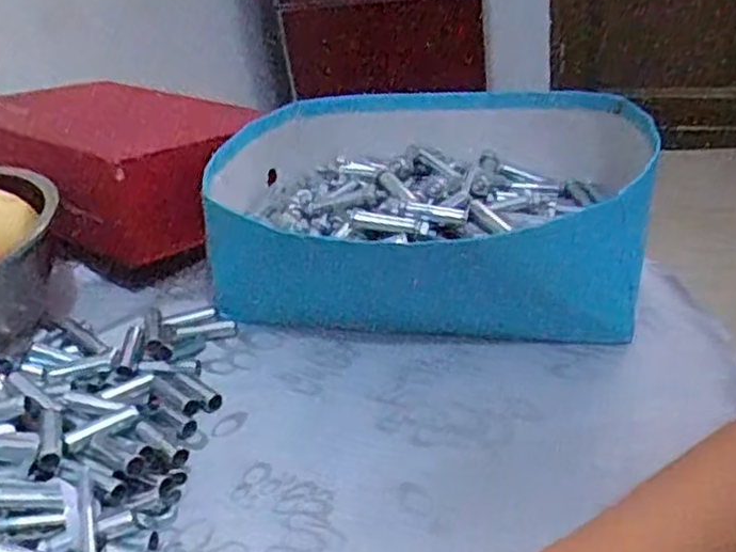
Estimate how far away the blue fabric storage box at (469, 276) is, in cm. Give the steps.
Edge pixels: (202, 192), (651, 215)
Actual size ~ 33.0 cm
Apparent size = sqrt((651 - 202)**2 + (215 - 192)**2) = 450 px
Focal length ~ 770 px
Depth = focal length * actual size / apparent size = 770 * 33.0 / 450 = 56.5 cm
